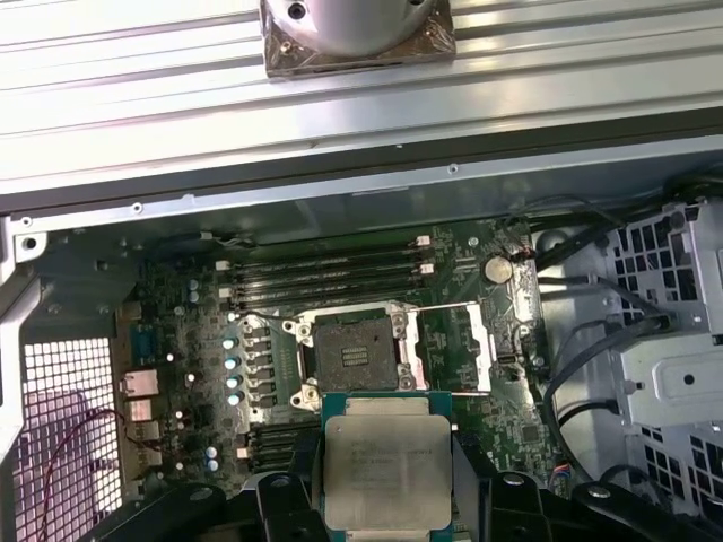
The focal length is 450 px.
**Question:** At what distance from the camera does pixel [107, 172] appear? Reply in plain English.
**Answer:** 36.6 centimetres from the camera.

**Question:** Give the depth of the cpu cover @ [485, 353] relative to the camera. Reply in plain English.
**Answer:** Its depth is about 33.2 centimetres.

**Question:** Estimate the real-world distance between the cpu cover @ [485, 353] and pixel [107, 172]. Reply in plain English.
**Answer:** Roughly 33.4 centimetres in a straight line.

